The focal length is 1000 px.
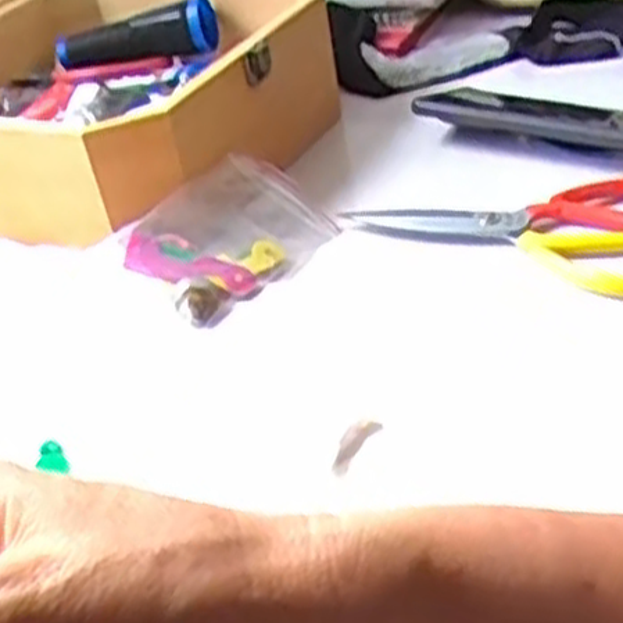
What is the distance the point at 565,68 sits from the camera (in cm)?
70.6

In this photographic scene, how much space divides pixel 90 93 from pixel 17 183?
124mm

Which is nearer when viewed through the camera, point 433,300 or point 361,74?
point 433,300

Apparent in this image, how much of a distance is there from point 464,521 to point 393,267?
29.5 cm

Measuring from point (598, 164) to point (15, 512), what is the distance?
0.430 meters

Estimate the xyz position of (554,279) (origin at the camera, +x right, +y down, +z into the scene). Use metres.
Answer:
(0.118, -0.015, 0.487)

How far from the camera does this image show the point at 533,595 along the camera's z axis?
0.783ft

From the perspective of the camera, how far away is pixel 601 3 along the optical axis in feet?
2.361

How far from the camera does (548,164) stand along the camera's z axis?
1.930ft

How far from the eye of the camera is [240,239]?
53.0cm

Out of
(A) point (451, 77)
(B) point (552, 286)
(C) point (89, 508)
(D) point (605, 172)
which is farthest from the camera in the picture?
(A) point (451, 77)

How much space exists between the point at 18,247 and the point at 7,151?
58mm

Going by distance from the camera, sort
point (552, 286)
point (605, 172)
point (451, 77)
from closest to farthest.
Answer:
point (552, 286)
point (605, 172)
point (451, 77)

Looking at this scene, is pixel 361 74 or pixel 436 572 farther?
pixel 361 74

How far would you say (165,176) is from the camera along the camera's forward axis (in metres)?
0.534

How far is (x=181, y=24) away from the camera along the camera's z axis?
2.301ft

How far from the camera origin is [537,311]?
19.01 inches

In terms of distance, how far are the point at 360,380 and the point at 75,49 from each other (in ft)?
1.191

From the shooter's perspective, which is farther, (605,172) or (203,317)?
(605,172)

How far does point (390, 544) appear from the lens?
0.760ft

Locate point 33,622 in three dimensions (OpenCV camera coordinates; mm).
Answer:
(-57, 64, 204)

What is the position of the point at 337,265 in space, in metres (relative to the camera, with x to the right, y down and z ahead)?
(0.014, -0.024, 0.534)
